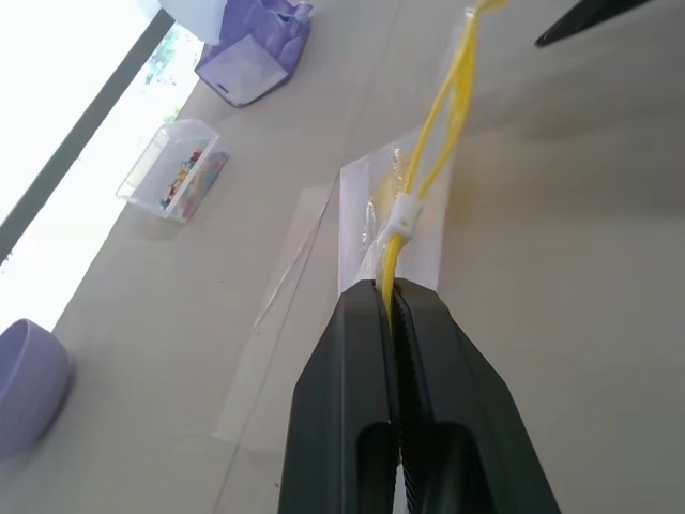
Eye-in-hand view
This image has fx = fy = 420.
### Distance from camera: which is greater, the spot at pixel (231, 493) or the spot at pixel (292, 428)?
the spot at pixel (231, 493)

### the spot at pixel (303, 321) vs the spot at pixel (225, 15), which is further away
the spot at pixel (225, 15)

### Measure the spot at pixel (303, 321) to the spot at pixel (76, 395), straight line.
roughly 264 mm

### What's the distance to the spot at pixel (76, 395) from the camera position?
roughly 372 mm

